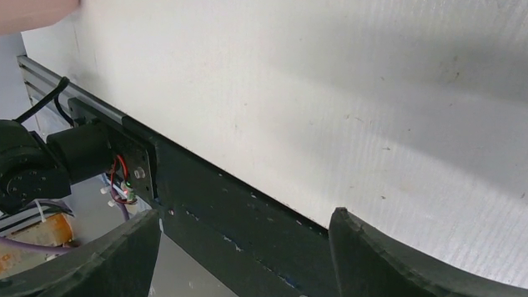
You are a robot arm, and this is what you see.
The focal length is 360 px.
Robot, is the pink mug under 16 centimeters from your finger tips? no
